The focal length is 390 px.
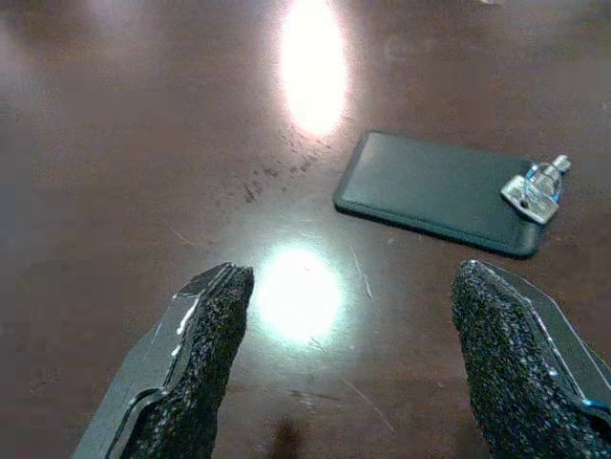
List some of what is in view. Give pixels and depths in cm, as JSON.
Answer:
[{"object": "black case", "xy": [433, 192], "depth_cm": 20.8}]

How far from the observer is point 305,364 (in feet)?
0.535

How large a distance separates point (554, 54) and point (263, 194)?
0.231m

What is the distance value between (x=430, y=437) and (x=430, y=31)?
11.37 inches

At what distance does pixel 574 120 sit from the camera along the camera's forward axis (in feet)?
0.765

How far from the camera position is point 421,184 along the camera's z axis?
0.212m

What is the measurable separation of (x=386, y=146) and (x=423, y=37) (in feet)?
0.423

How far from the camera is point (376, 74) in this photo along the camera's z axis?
279mm

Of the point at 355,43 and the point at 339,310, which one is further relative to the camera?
the point at 355,43

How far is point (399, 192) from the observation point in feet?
0.690

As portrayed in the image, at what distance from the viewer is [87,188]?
23.6cm

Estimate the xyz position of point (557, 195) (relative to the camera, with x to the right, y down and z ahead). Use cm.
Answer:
(12.9, -1.8, 20.1)

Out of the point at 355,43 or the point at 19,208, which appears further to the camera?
the point at 355,43

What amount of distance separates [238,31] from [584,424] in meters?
0.354

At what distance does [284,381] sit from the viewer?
0.523 feet

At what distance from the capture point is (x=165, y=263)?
19.8 cm

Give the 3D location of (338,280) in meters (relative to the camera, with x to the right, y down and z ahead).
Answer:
(0.014, 0.024, 0.186)

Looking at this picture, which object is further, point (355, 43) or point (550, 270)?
point (355, 43)
